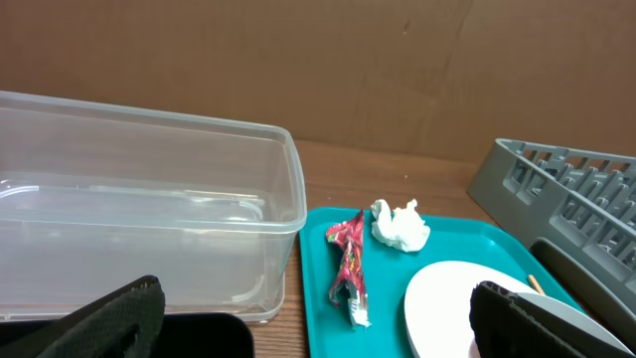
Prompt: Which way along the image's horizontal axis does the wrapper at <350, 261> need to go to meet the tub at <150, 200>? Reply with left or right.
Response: left

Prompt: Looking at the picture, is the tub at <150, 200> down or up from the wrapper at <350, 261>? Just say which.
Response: up

